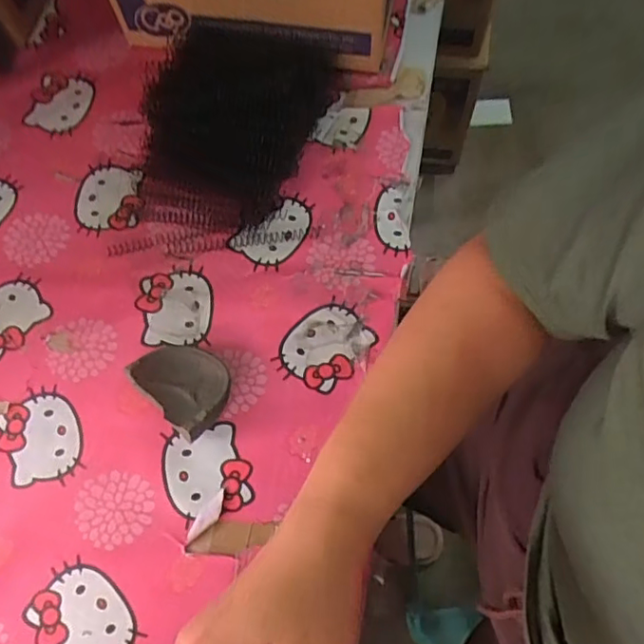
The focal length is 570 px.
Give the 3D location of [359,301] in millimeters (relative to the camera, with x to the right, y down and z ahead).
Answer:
(36, -19, 545)

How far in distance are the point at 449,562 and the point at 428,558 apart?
0.133ft

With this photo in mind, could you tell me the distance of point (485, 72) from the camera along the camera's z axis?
1.161m

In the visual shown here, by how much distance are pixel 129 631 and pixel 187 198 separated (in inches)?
15.62

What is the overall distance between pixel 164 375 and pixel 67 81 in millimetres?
390

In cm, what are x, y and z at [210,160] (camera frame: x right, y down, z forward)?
(-11.4, -16.5, 58.3)

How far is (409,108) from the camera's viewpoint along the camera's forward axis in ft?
2.069

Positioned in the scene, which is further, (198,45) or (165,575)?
(198,45)

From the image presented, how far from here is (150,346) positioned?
1.781 ft

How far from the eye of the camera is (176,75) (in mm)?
575

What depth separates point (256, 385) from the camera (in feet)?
1.725

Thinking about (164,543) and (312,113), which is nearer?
(164,543)

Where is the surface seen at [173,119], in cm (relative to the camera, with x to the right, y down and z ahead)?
(-15.2, -20.7, 58.4)

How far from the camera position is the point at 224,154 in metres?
0.578

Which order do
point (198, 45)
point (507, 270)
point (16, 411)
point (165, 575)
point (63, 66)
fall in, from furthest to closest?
1. point (63, 66)
2. point (198, 45)
3. point (16, 411)
4. point (165, 575)
5. point (507, 270)

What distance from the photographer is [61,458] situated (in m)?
0.508

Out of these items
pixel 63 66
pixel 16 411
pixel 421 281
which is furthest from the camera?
pixel 421 281

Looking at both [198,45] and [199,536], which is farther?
[198,45]

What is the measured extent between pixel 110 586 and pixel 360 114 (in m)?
0.517

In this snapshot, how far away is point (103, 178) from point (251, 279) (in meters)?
0.205

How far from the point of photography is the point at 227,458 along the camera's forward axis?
501 mm

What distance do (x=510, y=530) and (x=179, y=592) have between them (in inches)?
10.37

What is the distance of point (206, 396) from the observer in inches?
19.87
